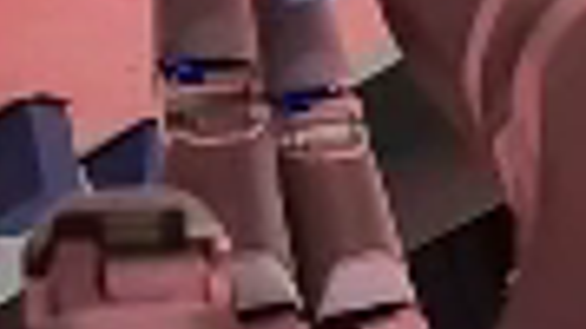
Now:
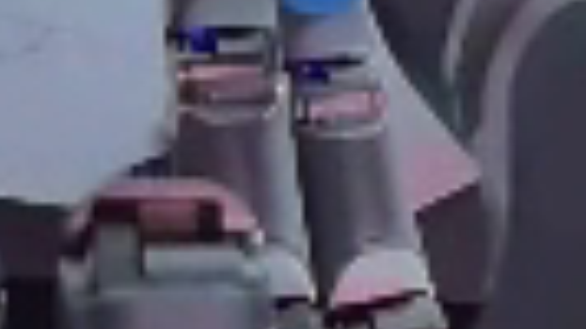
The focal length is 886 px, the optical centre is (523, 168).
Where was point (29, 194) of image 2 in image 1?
out of view
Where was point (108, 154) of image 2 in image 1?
out of view
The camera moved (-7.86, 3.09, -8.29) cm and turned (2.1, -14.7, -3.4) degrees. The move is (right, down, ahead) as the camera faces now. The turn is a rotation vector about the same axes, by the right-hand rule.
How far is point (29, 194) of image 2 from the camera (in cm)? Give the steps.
Match in image 1: out of view, so can't triangulate
Depth by eye ≈ 26.8 cm
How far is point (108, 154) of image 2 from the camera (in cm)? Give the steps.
Match in image 1: out of view, so can't triangulate
Depth by eye ≈ 26.1 cm
